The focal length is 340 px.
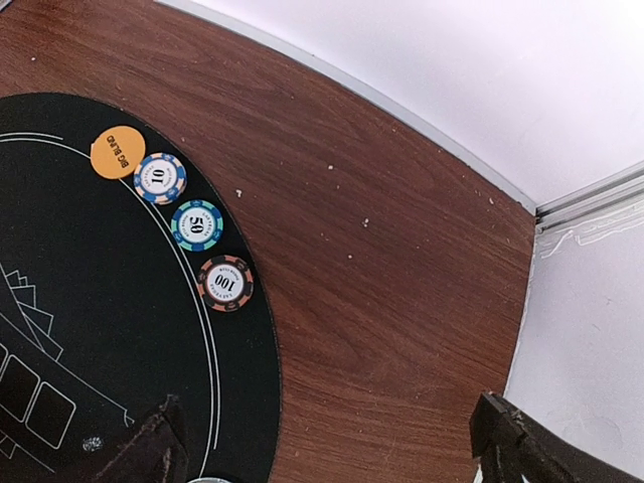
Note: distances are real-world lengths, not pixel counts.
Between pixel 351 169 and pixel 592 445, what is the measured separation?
36.7 cm

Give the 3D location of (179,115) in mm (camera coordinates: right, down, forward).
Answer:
(-130, -109, 268)

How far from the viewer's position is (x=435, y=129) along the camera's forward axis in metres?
0.375

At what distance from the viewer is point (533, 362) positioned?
332mm

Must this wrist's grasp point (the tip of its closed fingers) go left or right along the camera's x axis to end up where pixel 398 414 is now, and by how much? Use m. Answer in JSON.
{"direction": "right", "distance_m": 0.061}

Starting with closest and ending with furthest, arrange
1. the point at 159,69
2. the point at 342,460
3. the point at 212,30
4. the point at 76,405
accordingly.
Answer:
the point at 76,405 → the point at 342,460 → the point at 159,69 → the point at 212,30

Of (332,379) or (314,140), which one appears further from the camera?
(314,140)

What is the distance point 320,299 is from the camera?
0.270 metres

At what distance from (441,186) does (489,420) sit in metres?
0.289

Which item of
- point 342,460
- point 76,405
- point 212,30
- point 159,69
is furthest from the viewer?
point 212,30

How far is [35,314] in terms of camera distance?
18.9cm

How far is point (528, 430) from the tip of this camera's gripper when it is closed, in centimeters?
5.6

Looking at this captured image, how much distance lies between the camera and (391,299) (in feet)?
0.952

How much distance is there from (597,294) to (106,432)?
494 millimetres

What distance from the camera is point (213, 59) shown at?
0.962 ft

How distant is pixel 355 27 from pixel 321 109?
9.4cm

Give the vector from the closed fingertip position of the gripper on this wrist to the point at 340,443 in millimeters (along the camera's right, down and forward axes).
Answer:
(9, 111, 151)

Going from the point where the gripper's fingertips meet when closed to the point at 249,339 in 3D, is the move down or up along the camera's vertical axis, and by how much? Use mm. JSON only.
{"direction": "down", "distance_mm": 20}

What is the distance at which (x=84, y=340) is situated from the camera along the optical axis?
0.652 feet

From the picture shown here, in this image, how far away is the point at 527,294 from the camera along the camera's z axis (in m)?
0.350

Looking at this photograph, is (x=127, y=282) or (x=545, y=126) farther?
(x=545, y=126)

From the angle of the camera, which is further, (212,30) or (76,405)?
(212,30)

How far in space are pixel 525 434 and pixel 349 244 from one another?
23.1 centimetres

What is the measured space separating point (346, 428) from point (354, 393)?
0.099 ft

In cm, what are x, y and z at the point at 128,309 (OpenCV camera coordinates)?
(-14.5, 5.1, 21.7)

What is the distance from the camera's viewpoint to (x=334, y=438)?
24.3 centimetres

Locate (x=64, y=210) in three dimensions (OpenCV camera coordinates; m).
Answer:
(-0.208, -0.022, 0.215)
